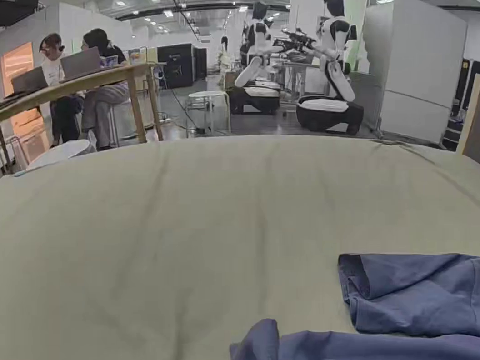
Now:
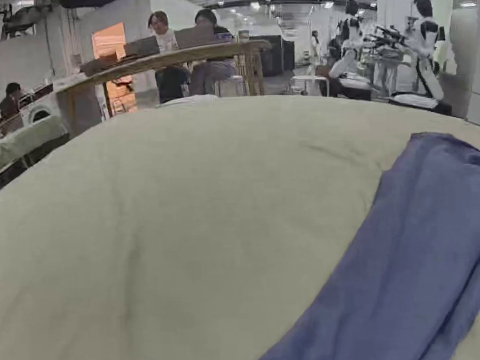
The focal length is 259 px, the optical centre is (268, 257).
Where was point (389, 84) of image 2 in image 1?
[299, 87]
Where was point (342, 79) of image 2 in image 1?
[249, 87]
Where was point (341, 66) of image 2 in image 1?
[247, 74]
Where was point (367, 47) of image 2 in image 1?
[276, 52]
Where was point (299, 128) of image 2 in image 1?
[110, 247]
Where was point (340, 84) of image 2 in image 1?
[246, 93]
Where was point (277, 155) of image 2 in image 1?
[58, 339]
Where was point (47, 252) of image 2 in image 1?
out of view
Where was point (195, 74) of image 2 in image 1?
[88, 101]
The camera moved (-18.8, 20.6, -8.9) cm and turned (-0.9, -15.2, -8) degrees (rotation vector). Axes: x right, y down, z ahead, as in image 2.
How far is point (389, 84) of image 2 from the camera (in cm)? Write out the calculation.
In image 1: (299, 87)
Lens distortion: too large to triangulate
Estimated depth ≈ 286.3 cm
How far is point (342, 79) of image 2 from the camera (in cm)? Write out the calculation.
In image 1: (249, 87)
Lens distortion: too large to triangulate
Estimated depth ≈ 283.0 cm
